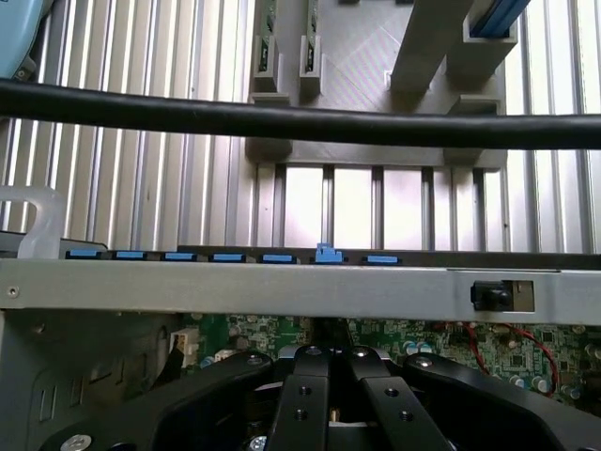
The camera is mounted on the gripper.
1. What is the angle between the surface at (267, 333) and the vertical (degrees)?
89
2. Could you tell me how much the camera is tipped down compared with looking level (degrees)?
81
